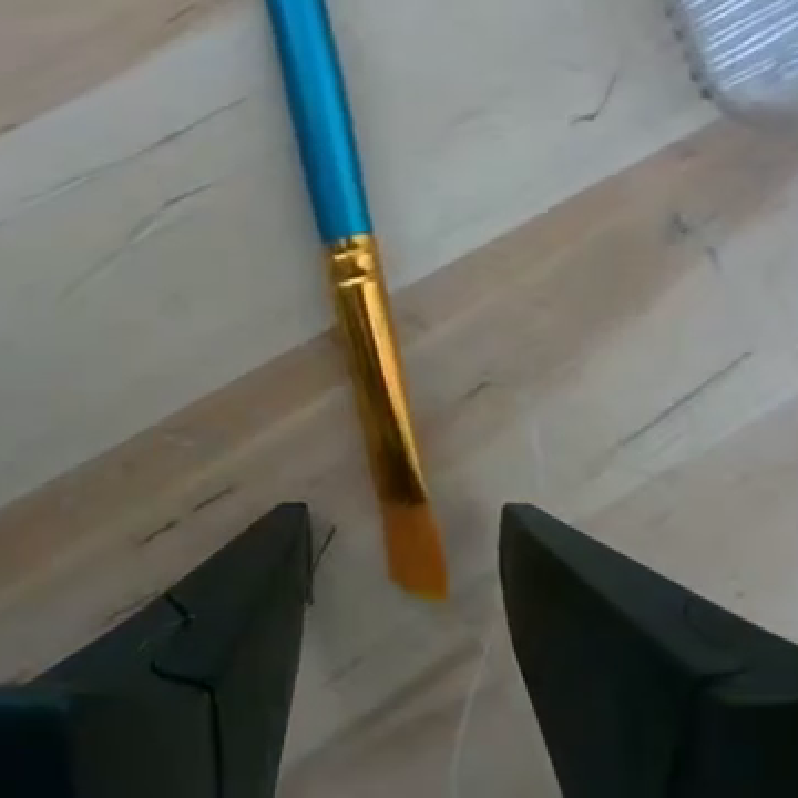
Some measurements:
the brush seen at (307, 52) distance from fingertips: 6.8 centimeters
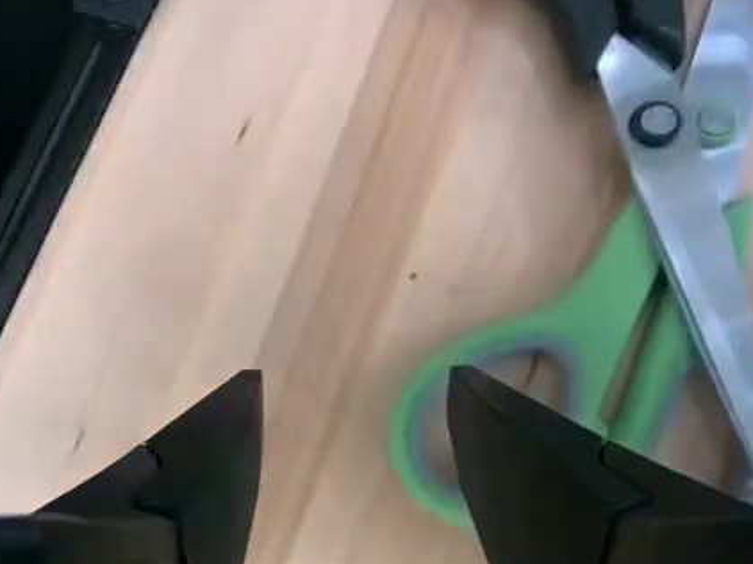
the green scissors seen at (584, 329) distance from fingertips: 5.2 centimeters
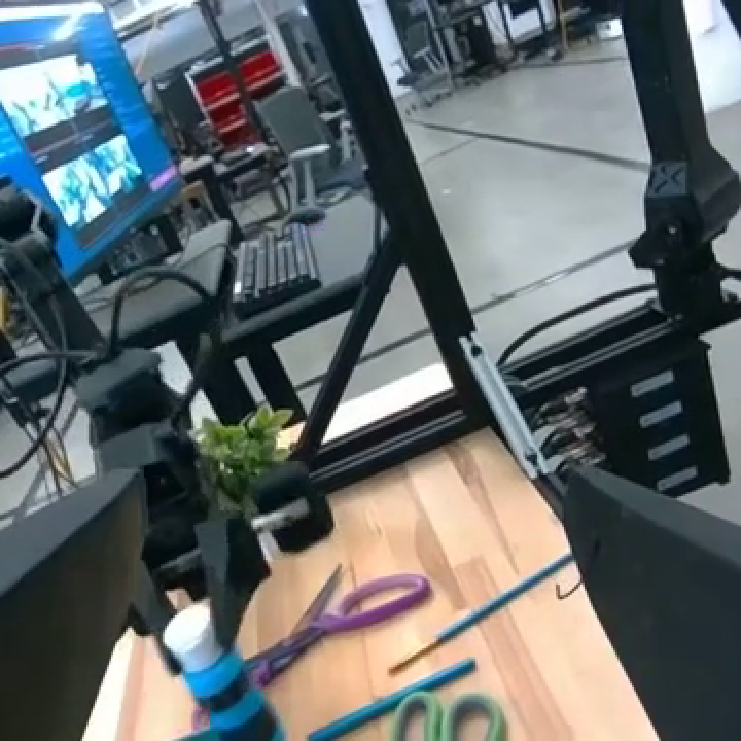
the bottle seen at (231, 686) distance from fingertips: 29.8 centimeters
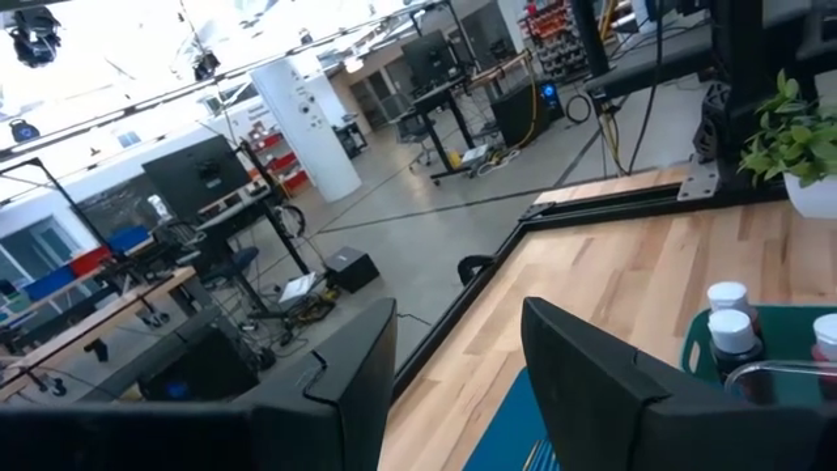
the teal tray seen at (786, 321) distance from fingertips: 39.0 centimeters
